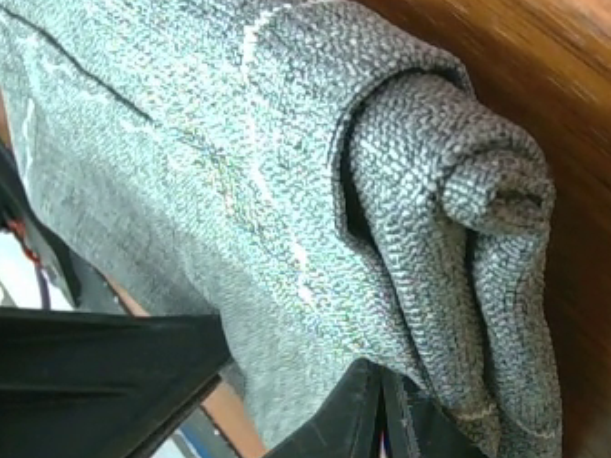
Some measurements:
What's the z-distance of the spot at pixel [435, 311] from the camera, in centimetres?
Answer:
9.7 cm
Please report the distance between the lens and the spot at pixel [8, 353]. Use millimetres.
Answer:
222 mm
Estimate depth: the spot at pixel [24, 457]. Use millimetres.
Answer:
203 mm
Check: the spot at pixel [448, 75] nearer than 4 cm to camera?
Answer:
no
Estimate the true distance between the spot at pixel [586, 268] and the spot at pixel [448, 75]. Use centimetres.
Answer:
3.2 cm
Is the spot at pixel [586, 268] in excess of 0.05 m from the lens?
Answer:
yes
